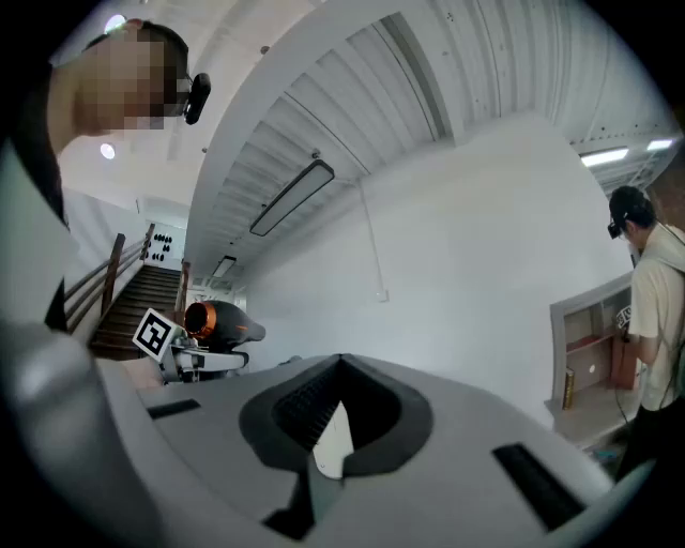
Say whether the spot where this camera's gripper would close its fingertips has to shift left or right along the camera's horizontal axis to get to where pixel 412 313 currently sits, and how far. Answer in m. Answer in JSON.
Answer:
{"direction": "right", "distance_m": 0.495}

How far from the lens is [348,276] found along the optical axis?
148.5cm

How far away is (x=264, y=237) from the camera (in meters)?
2.40

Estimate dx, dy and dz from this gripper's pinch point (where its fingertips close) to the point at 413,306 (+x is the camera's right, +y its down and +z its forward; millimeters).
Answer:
(503, 186, 974)

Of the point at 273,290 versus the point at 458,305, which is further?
the point at 273,290

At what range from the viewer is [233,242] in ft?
7.92

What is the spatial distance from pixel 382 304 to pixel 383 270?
0.896ft

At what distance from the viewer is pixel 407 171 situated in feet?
4.18

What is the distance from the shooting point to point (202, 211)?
4.751 ft

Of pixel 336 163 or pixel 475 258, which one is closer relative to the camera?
pixel 475 258

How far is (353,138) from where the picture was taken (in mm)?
1177

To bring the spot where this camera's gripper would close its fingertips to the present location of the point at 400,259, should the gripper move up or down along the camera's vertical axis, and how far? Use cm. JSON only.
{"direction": "up", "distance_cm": 15.7}

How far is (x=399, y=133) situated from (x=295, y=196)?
3.592 feet

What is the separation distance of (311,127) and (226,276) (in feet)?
12.57

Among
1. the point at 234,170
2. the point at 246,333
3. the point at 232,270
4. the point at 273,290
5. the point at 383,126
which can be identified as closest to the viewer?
the point at 246,333

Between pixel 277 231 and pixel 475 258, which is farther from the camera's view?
pixel 277 231

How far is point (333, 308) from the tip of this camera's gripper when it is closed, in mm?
1455

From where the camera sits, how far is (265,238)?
7.990 feet

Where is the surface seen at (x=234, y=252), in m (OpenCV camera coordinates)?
(-2.053, -0.396, 2.701)

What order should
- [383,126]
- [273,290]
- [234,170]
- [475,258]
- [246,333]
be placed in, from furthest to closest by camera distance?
[273,290] > [234,170] > [383,126] > [475,258] > [246,333]

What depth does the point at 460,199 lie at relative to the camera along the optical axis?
0.97m

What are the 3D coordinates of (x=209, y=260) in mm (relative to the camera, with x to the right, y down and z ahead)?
(-2814, -260, 2804)

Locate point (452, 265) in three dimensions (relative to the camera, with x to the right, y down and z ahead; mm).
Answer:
(724, -47, 960)

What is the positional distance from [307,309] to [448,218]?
1592mm

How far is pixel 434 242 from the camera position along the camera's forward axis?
1060 millimetres

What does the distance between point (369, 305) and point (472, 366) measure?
0.86 metres

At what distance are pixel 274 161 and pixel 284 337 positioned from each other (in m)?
2.03
